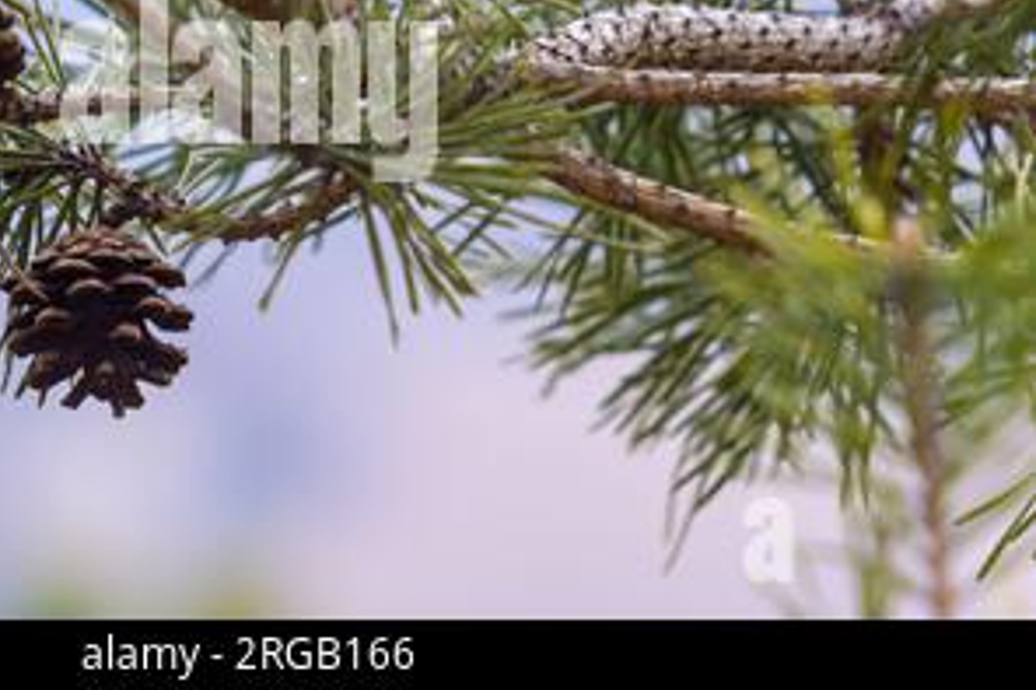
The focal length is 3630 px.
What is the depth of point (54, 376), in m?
0.797
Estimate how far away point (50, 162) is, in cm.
84.3
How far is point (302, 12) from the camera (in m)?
0.678
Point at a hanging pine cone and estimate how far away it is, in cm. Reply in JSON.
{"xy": [96, 320], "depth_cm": 79.1}
